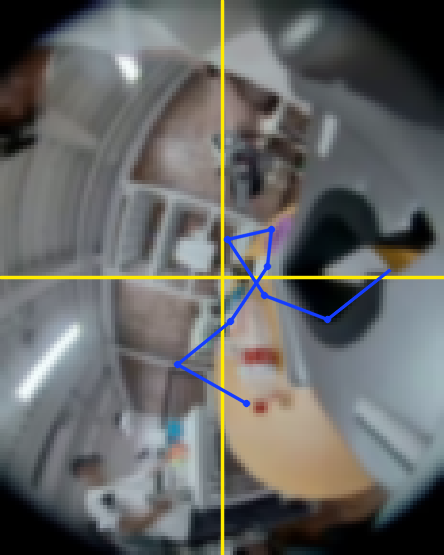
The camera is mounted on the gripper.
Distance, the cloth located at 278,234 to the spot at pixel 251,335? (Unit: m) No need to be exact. 0.35
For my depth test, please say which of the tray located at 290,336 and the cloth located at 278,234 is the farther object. cloth
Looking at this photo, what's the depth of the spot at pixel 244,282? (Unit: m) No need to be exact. 0.67
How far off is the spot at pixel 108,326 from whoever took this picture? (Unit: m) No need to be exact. 2.06
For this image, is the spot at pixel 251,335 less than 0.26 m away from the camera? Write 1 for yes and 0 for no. 0
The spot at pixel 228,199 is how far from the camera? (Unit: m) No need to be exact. 1.63
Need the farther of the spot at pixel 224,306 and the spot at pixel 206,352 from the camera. spot at pixel 206,352
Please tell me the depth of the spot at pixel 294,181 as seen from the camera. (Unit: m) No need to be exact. 1.59
